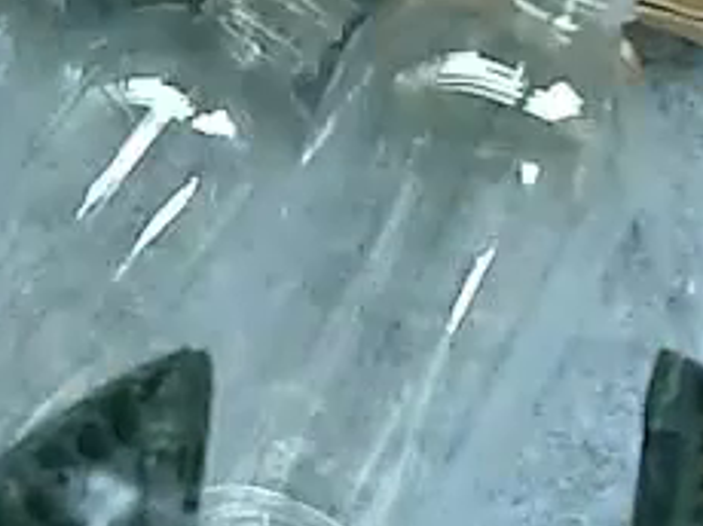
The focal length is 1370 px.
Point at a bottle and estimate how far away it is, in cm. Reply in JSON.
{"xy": [456, 209], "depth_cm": 17.0}
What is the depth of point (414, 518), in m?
0.213
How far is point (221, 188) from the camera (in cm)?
21.8
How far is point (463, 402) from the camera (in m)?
0.213
